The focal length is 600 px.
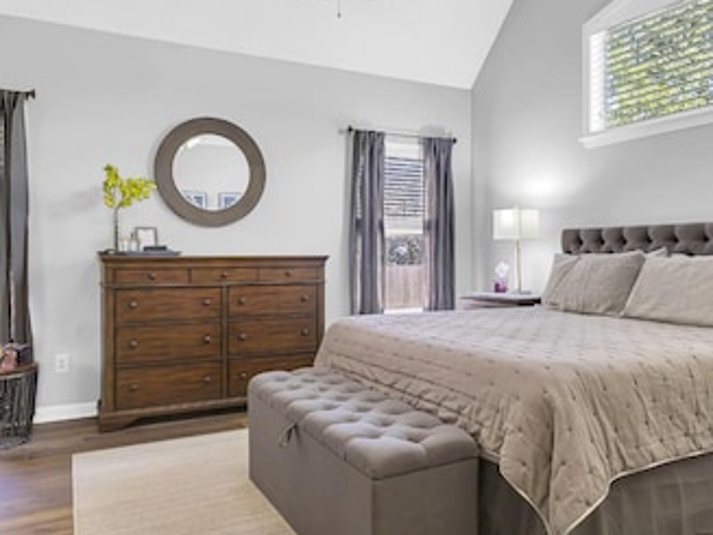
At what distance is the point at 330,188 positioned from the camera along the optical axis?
540 centimetres

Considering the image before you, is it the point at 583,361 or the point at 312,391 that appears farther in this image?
the point at 312,391

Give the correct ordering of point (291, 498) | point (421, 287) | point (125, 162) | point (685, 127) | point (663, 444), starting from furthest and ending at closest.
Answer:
point (421, 287)
point (125, 162)
point (685, 127)
point (291, 498)
point (663, 444)

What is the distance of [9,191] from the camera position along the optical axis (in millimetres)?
4249

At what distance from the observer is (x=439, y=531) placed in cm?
196

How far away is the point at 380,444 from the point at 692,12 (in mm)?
3654

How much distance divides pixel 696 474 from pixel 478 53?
4559 millimetres

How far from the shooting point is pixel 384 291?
18.6ft

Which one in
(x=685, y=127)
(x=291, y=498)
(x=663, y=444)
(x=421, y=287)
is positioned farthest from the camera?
(x=421, y=287)

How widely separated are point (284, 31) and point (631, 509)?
431cm

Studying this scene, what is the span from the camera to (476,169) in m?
5.97

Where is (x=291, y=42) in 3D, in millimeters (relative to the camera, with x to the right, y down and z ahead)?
(-523, -1874, 5046)

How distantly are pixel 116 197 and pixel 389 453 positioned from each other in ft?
11.1

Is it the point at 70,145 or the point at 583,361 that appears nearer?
the point at 583,361

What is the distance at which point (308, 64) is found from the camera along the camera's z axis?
526cm

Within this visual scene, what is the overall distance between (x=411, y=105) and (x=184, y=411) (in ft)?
11.1

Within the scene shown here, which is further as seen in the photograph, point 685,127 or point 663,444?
point 685,127

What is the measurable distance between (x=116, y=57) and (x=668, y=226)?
414cm

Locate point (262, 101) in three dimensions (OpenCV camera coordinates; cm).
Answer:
(-77, -139, 511)

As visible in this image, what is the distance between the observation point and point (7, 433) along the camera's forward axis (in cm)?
394

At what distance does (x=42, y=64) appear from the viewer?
14.5 ft

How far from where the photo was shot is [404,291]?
5.77 m

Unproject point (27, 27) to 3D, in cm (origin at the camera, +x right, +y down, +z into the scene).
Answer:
(-227, -167, 436)
